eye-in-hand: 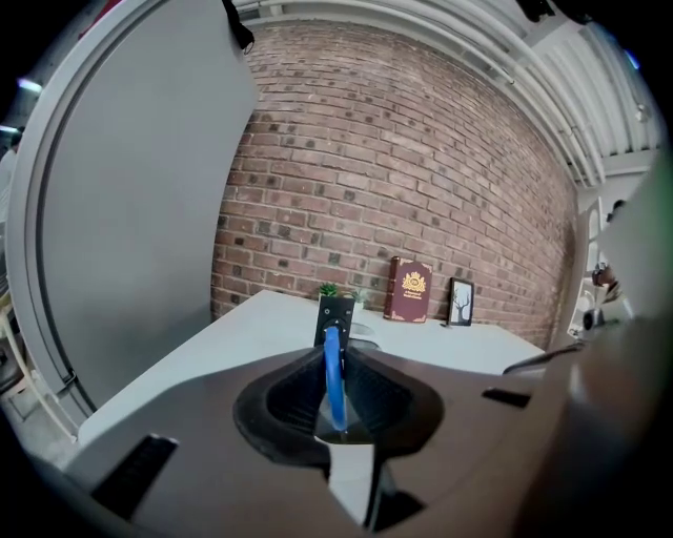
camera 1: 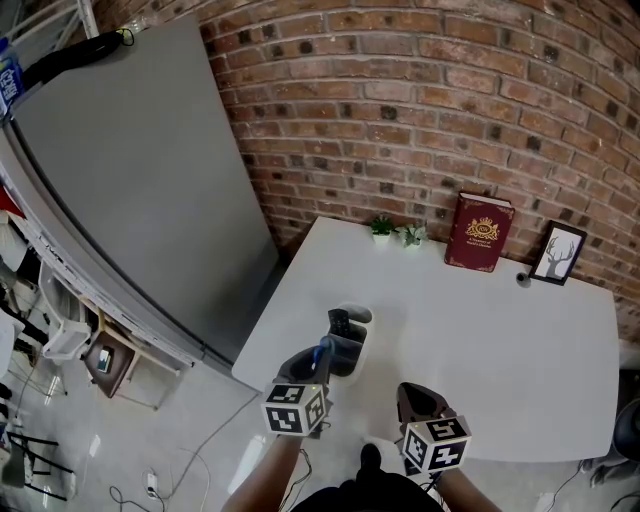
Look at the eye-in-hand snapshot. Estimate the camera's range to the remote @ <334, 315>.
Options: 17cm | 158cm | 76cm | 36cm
17cm
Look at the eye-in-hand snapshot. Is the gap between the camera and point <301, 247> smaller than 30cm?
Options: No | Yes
No
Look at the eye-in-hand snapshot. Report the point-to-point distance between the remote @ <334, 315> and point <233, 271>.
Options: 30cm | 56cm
56cm
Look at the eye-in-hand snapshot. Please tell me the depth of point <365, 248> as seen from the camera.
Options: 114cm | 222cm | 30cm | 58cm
58cm
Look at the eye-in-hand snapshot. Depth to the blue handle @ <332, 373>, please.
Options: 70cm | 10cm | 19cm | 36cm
10cm
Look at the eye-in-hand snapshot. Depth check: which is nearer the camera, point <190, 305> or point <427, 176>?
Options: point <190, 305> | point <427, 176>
point <190, 305>
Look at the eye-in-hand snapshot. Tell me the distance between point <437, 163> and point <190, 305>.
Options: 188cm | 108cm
108cm
